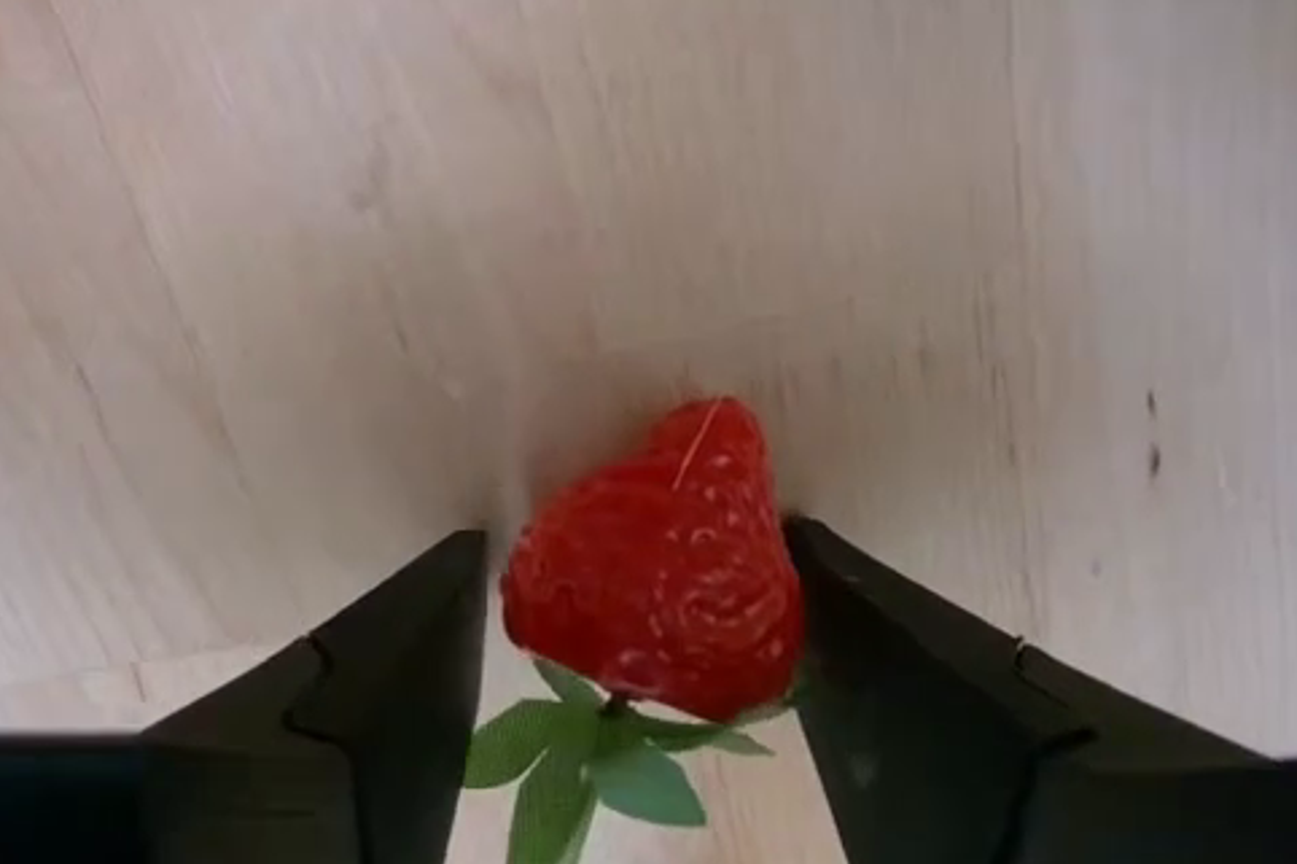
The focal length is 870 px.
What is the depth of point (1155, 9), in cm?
7.7
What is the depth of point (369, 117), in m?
0.082
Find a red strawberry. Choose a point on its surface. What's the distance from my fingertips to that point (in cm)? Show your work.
Where the fingertips would meet: at (640, 573), depth ≈ 11.0 cm
Red strawberry: at (649, 577), depth ≈ 7.8 cm
Forward = object depth − fingertip depth = 7.8 − 11.0 = -3.2 cm
Right of the fingertips ≈ -0.2 cm
Down from the fingertips ≈ -0.5 cm
Total distance = √(forward² + right² + down²) = √((-3.2)² + (-0.2)² + (-0.5)²) = 3.2 cm
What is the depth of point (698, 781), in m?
0.110
